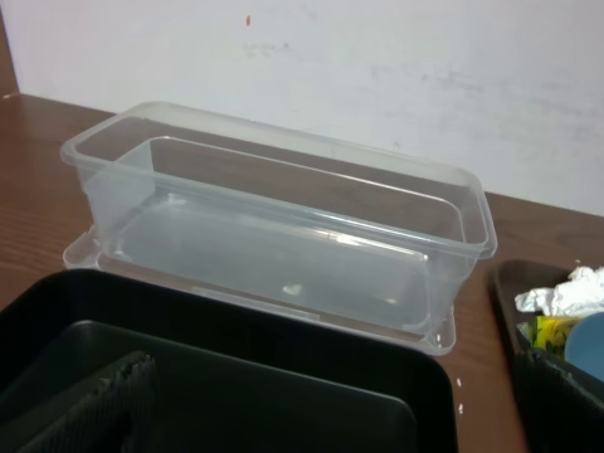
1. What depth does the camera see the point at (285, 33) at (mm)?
I'd estimate 540 mm.
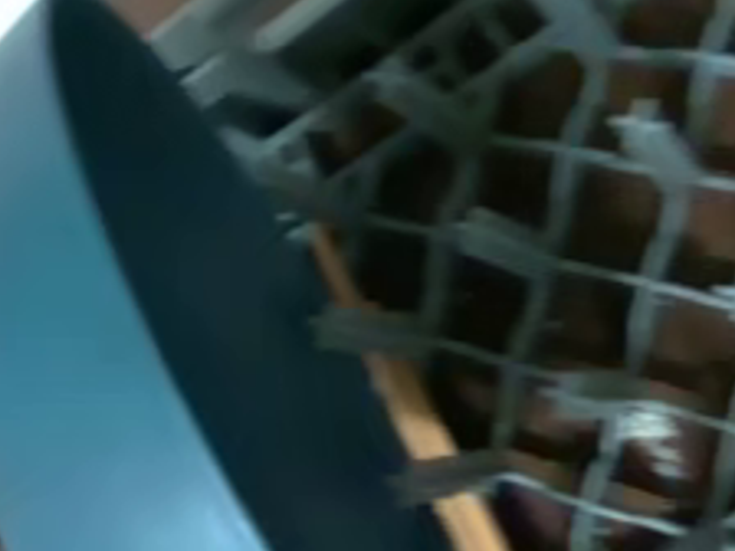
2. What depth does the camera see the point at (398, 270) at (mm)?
I'd estimate 396 mm.
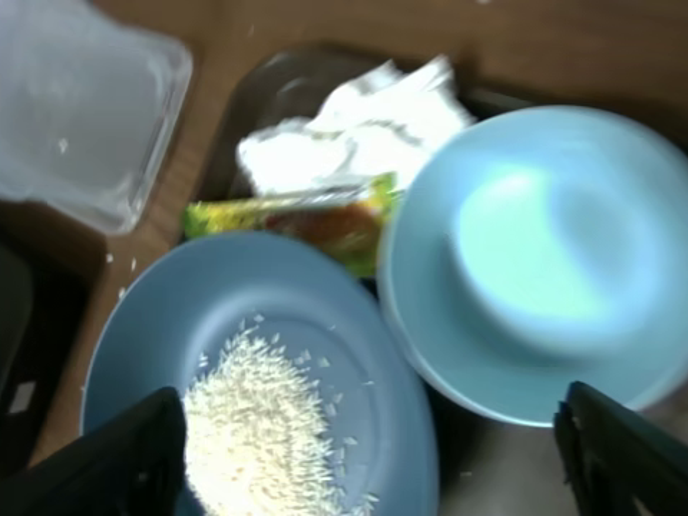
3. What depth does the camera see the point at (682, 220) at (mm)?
I'd estimate 157 mm.
